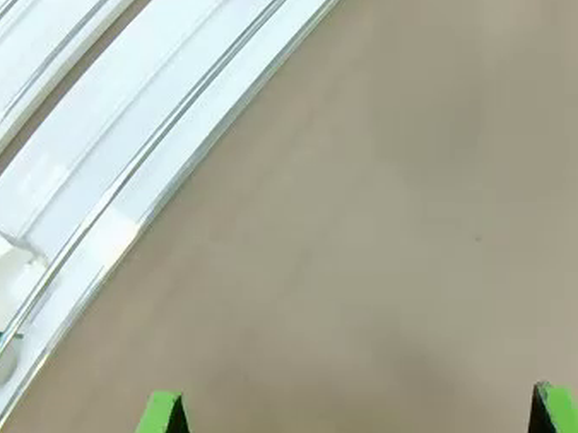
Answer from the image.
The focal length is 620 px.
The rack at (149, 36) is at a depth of 10.5 inches.
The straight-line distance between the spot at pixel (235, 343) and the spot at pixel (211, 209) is 2.2 inches.
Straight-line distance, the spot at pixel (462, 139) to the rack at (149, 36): 5.8 inches.
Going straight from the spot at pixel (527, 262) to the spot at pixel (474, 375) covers 2.2 inches.
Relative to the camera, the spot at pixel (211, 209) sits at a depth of 10.2 inches.
